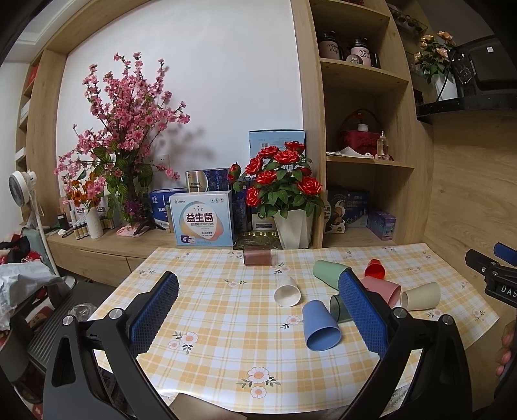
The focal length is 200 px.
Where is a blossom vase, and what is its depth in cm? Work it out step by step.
Location: (295, 229)
Edge pixels: (277, 229), (311, 228)
Apparent size = √((311 − 277)² + (229 − 228)²) = 34 px
Physical size ≈ 13.5 cm
Distance from the camera = focal length × physical size / apparent size = 200 × 13.5 / 34 = 79.4 cm
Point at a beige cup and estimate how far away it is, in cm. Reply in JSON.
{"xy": [412, 296], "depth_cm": 34.3}
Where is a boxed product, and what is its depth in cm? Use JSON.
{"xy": [202, 216], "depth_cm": 82.3}
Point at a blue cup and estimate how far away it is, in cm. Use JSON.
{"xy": [322, 333], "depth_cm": 34.0}
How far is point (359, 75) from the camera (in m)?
0.578
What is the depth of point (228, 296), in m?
0.503
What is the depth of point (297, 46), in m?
0.773
